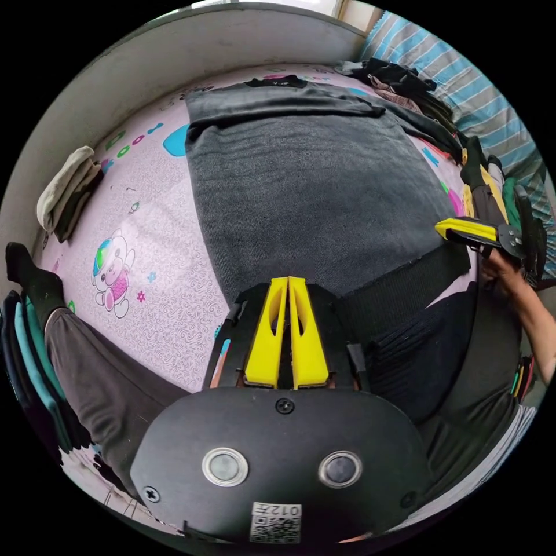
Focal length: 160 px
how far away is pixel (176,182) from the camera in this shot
Roughly 19.1 cm from the viewpoint.
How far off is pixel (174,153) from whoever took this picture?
Close to 19.8 cm.
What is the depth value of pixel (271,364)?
About 6.7 cm from the camera.
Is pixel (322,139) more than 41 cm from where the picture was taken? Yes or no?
No
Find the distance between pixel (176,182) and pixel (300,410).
Roughly 29.3 cm.
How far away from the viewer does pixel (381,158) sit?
The depth is 21.5 cm.
